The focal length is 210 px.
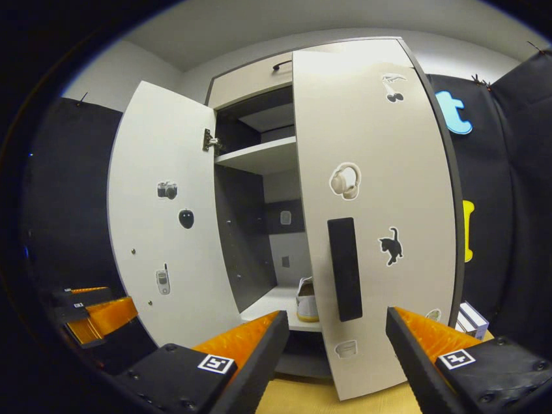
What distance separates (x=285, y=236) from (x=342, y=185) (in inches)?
17.14

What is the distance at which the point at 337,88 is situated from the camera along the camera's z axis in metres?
0.31

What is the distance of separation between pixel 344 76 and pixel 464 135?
73.8 cm

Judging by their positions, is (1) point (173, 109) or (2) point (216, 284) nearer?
(1) point (173, 109)

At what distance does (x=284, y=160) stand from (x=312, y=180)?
265 mm

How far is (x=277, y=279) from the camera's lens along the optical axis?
71.9cm

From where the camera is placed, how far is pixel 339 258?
11.05 inches

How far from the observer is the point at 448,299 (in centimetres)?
24.6

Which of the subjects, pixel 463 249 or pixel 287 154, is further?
pixel 287 154

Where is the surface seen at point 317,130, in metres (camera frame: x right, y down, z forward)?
(0.062, -0.142, 0.316)

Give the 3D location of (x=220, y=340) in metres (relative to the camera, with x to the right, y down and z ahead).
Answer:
(-0.039, 0.085, 0.096)

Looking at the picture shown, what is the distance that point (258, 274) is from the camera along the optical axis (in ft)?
2.00

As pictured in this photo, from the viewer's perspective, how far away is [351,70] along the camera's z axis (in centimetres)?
30.8

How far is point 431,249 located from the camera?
0.864 ft

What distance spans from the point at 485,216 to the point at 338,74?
2.831 ft

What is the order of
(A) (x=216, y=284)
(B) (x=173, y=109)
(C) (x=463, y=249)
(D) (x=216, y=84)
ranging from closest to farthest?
(C) (x=463, y=249), (B) (x=173, y=109), (A) (x=216, y=284), (D) (x=216, y=84)

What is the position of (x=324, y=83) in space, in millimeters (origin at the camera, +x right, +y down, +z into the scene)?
(70, -263, 318)

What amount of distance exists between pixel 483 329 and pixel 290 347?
1.887ft

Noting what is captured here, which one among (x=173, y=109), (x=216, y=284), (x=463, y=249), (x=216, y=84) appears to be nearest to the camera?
(x=463, y=249)

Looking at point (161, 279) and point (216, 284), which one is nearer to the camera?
point (161, 279)

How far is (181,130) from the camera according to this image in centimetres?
37.2

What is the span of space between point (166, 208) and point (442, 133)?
0.51 meters

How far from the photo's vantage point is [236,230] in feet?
1.79
